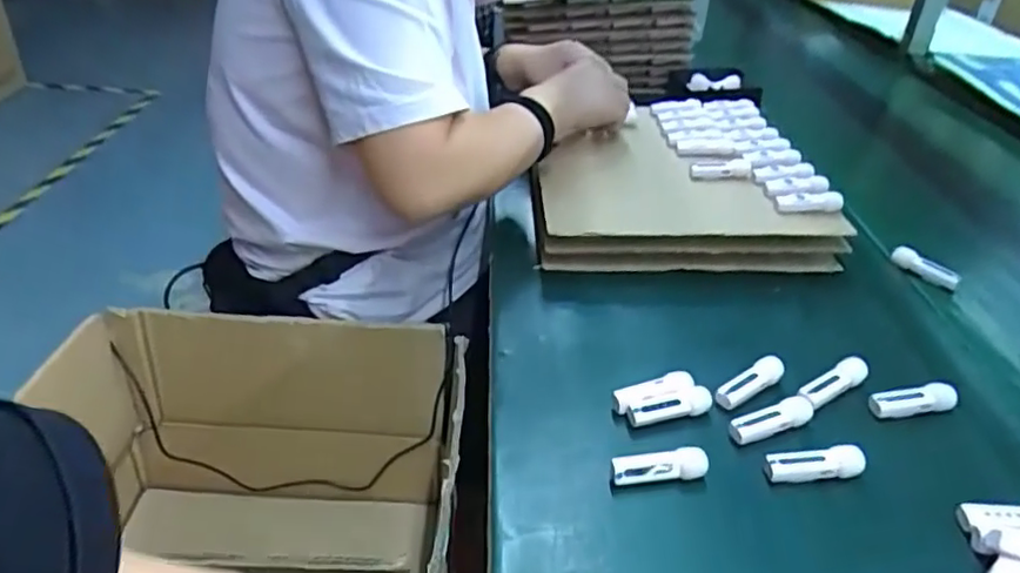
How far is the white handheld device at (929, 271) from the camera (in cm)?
69.8
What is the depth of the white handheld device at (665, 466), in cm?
47.1
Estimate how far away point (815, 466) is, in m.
0.468
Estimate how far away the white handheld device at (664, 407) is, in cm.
51.6
